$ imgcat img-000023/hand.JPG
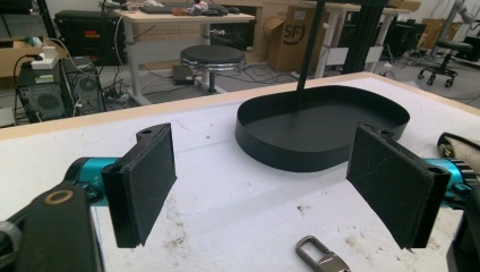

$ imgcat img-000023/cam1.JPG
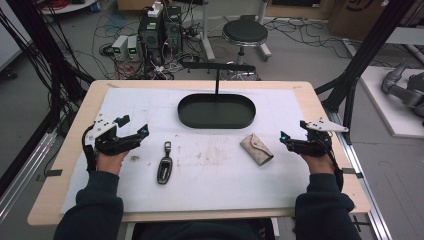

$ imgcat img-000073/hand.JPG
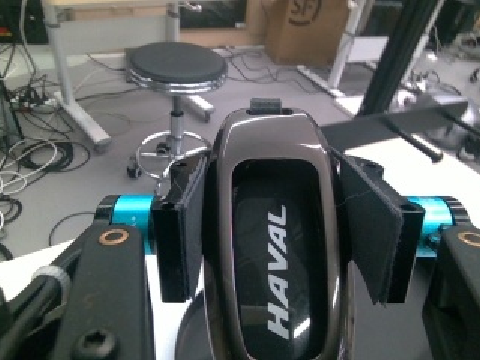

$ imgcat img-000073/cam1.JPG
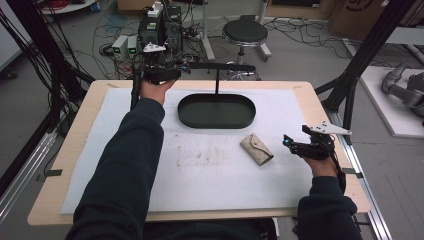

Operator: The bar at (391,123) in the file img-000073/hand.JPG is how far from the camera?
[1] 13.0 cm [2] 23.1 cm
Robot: 2
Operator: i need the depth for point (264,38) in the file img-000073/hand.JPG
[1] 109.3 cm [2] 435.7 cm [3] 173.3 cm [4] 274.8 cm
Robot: 4
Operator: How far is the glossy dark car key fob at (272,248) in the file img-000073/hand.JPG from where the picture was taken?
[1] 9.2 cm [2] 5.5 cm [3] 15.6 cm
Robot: 1
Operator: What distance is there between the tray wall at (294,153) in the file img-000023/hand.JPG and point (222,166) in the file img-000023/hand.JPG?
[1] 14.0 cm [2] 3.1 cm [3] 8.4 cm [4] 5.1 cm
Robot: 3
